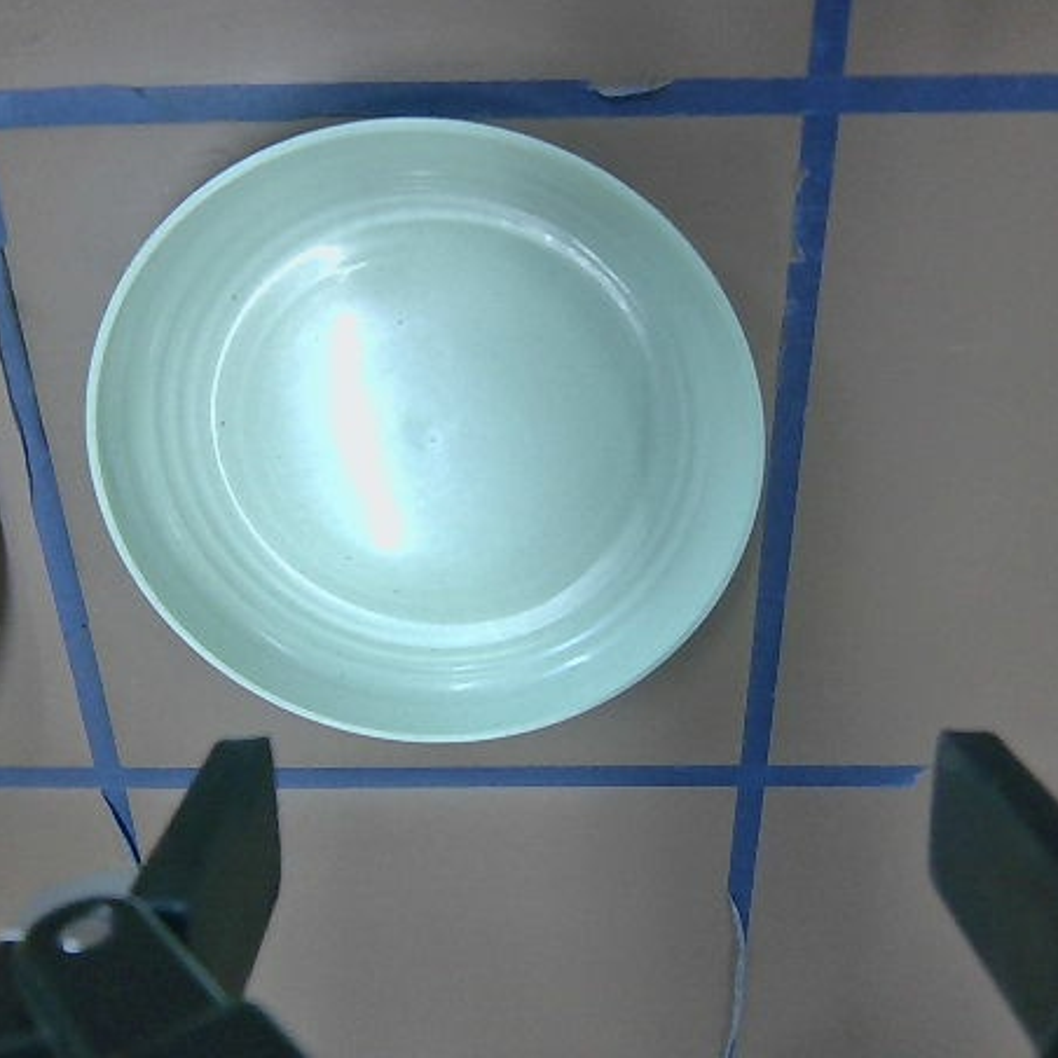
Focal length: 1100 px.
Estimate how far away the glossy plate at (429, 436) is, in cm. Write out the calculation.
Actual span ≈ 19.2 cm
Edge pixels: (87, 429), (761, 429)
Span in the image = 761 − 87 = 674 px
Distance from the camera = focal length × actual span / span in the image = 1100 × 19.2 / 674 = 31.3 cm
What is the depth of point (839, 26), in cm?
28.8
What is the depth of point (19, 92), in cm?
29.8
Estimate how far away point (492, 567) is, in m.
0.353
